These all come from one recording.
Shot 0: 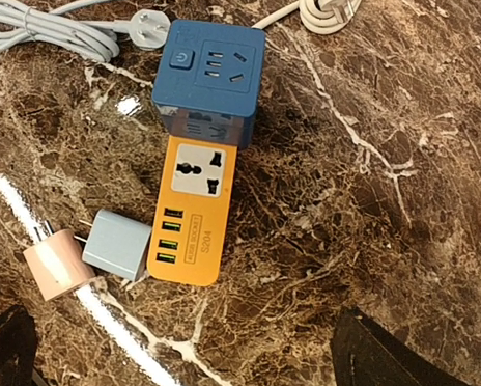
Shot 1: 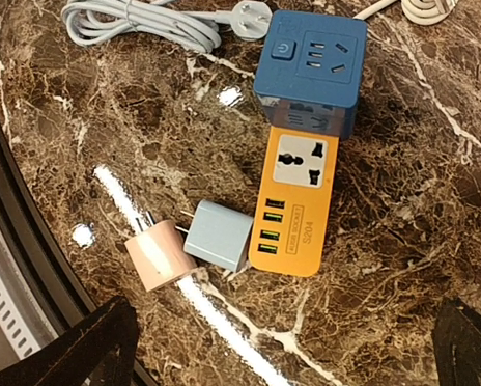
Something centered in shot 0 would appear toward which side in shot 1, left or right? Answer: right
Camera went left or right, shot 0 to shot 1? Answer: left
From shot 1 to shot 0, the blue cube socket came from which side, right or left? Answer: right
